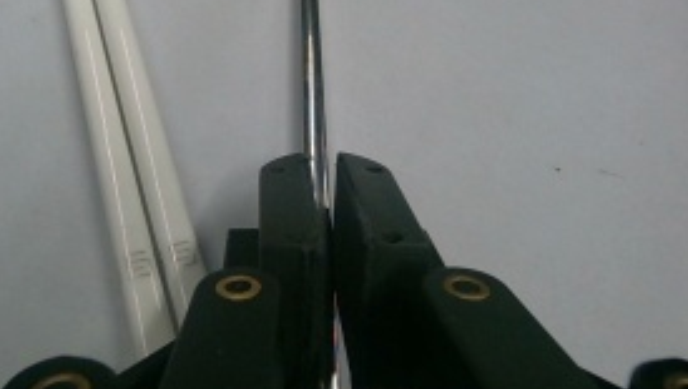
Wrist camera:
Please determine how far apart point (490,217) and the metal chopstick at (312,53) are.
A. 4.8 in B. 2.2 in
Answer: B
Please determine how far apart point (679,94) and point (516,58) are.
A. 0.4 in B. 1.8 in C. 0.8 in
Answer: B
Please determine how far apart point (493,33) and point (48,279) are.
A. 1.2 in B. 3.1 in C. 1.9 in D. 4.9 in
Answer: D
